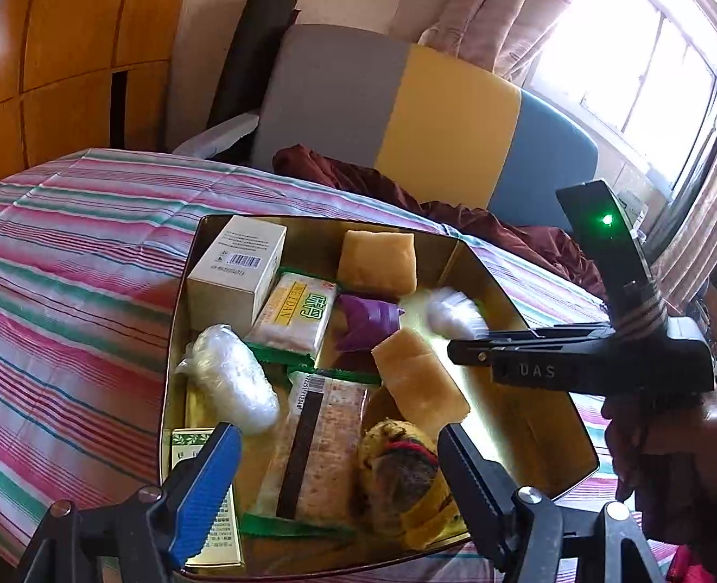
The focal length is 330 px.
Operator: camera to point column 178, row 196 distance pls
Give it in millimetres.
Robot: 380
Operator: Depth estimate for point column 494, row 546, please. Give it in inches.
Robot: 2.3
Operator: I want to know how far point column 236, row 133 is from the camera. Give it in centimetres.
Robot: 74.6
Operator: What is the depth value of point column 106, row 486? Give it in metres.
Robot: 0.123
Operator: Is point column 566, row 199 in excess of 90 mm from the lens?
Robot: Yes.
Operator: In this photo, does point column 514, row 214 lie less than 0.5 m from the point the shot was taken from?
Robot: No.
